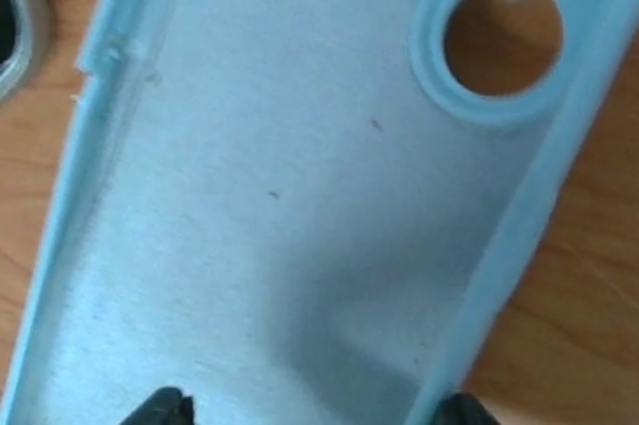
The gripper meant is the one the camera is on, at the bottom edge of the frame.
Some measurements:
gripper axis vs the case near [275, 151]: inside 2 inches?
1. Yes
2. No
1
